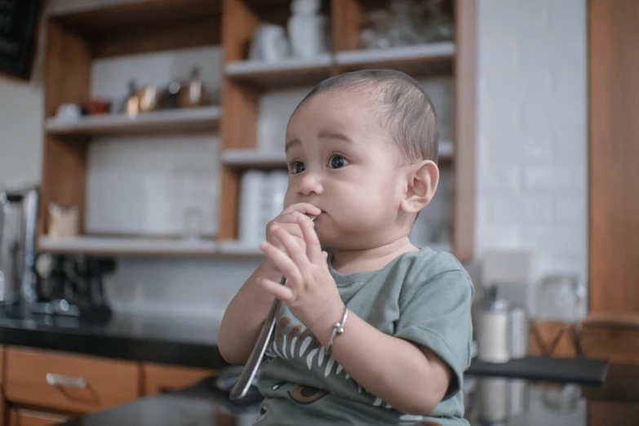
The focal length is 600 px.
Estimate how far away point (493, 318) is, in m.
1.663
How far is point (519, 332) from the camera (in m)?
1.726
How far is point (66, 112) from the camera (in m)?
2.697
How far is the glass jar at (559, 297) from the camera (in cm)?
197.8
